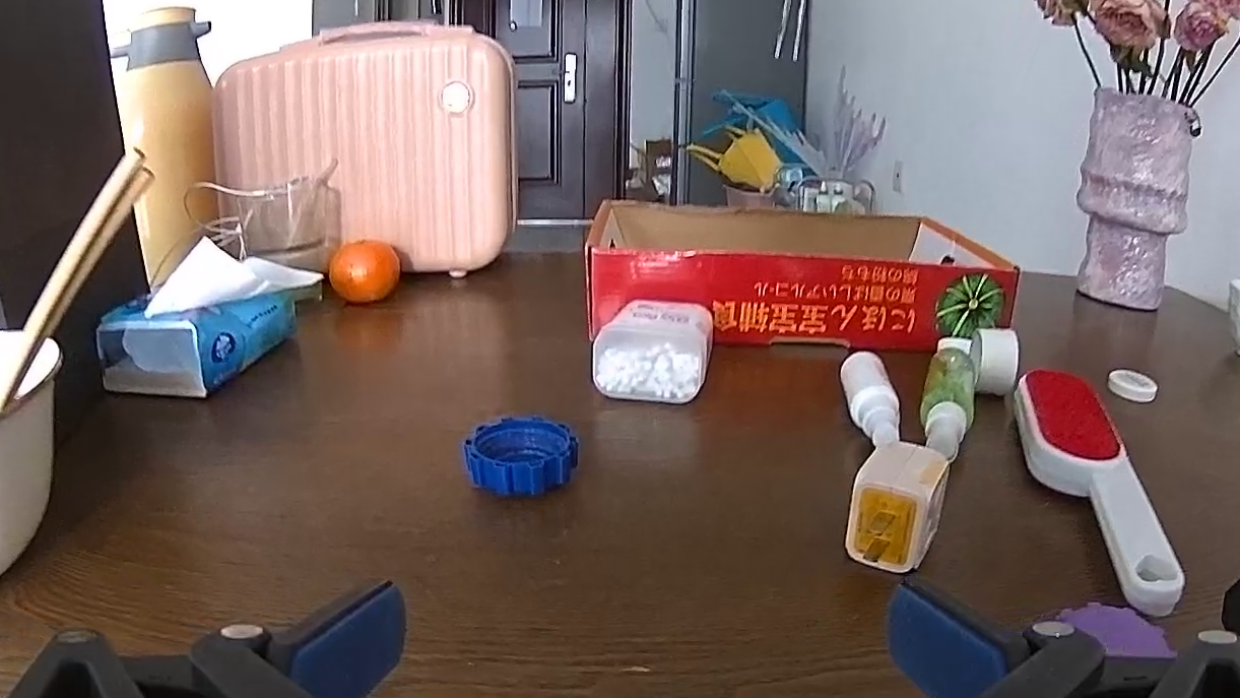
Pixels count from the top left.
If you were moving the flower vase instead, would you move it left or right, as the camera sees it, to put it dead centre? -> left
Applying a synthetic depth-of-field filter focused right near the lens, which would lose less detail, the flower vase or the white bottle located at (875,406)? -> the white bottle
Which half of the photo, left or right, would you crop off to get rid of the flower vase? -> right
Moving at the same steady speed straight from the camera, which could the gripper reach first, the flower vase or the blue cap located at (514,457)? -> the blue cap
To make the white bottle located at (875,406) bump the blue cap located at (514,457) by a sideways shove, should the shove go leftward or rightward, as the camera sees it? -> leftward
